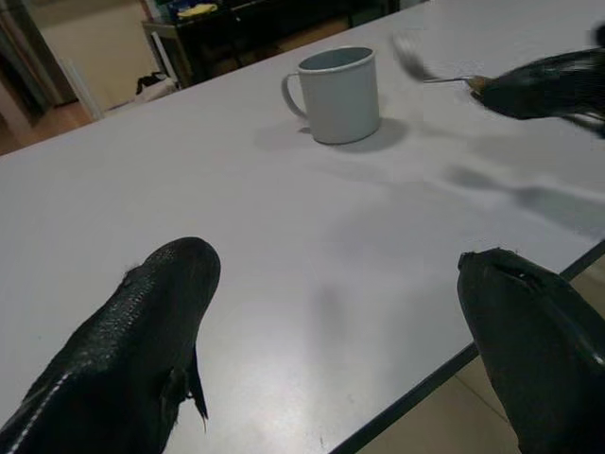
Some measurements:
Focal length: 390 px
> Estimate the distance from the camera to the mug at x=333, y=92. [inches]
13.9 inches
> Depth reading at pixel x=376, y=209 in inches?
12.2 inches
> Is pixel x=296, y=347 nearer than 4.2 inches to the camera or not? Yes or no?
no
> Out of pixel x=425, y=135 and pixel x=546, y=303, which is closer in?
pixel x=546, y=303
